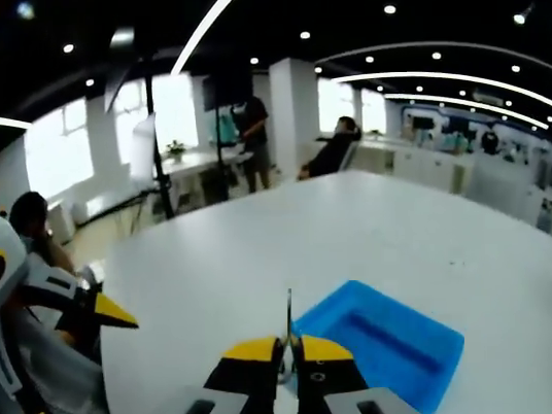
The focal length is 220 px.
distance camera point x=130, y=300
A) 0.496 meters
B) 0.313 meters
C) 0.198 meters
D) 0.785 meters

B)

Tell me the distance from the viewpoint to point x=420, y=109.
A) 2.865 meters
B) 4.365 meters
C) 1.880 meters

B)

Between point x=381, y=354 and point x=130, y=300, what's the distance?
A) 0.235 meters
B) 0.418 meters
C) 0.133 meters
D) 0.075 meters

B)

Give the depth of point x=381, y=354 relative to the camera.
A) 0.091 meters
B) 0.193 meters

B)

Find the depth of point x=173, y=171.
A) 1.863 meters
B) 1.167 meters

A)

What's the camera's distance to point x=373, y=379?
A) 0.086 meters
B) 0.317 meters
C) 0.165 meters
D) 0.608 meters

C)

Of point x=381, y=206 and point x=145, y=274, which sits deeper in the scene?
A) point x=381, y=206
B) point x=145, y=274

A)

